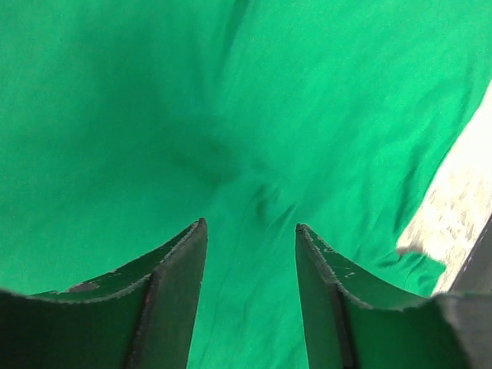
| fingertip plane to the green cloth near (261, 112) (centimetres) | 9.1 |
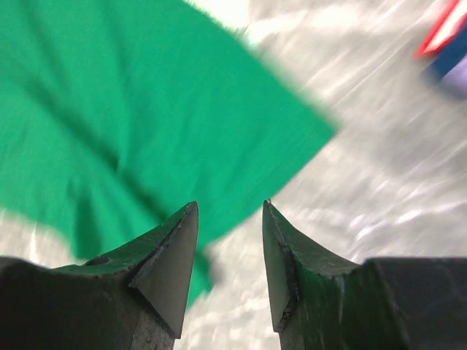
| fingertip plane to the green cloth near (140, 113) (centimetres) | 14.9 |
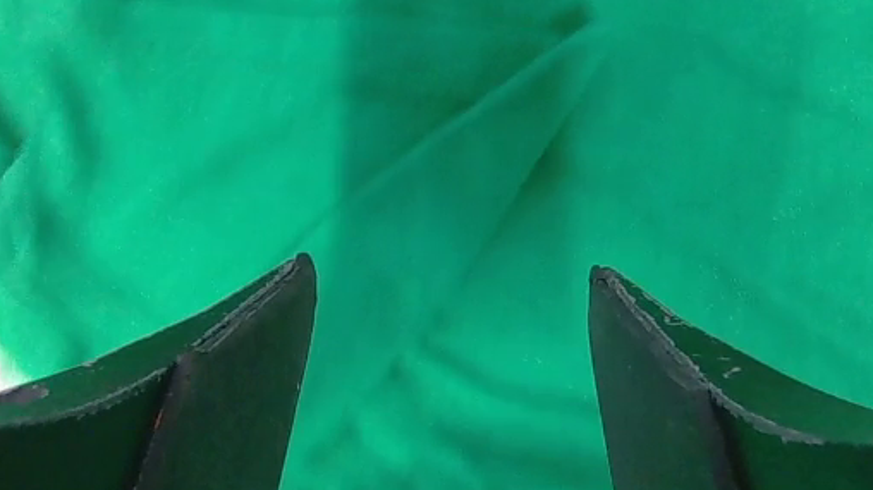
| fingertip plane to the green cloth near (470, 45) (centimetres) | 7.2 |
